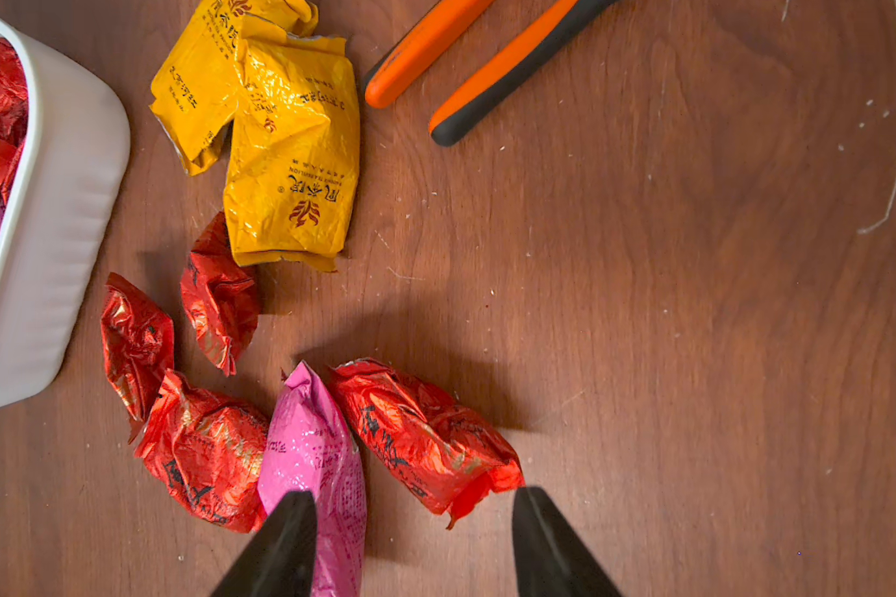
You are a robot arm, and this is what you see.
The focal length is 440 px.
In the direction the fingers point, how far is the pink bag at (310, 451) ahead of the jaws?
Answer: 7.4 cm
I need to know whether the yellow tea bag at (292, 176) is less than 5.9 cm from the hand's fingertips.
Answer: No
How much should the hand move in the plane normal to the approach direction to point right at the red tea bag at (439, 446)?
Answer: Right 0.7 cm, down 5.1 cm
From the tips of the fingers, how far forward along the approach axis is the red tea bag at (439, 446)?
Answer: 6.6 cm
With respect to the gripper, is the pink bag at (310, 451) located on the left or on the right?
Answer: Left
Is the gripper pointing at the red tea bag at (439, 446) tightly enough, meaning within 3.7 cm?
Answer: No
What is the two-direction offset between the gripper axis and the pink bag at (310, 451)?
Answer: Left 4.8 cm, down 6.3 cm
